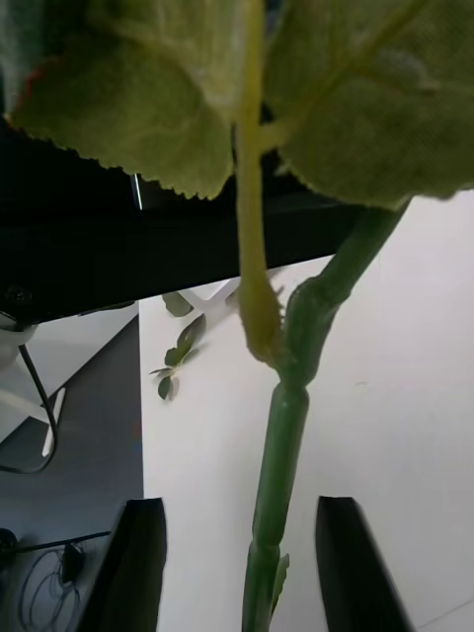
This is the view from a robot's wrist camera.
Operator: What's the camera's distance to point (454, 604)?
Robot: I'd estimate 25.0 centimeters.
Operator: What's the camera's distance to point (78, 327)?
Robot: I'd estimate 254.1 centimeters.
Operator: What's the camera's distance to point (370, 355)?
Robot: I'd estimate 39.9 centimeters.
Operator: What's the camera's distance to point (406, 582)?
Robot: I'd estimate 27.5 centimeters.
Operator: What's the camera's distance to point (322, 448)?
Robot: I'd estimate 37.9 centimeters.
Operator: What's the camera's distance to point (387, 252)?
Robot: I'd estimate 46.1 centimeters.
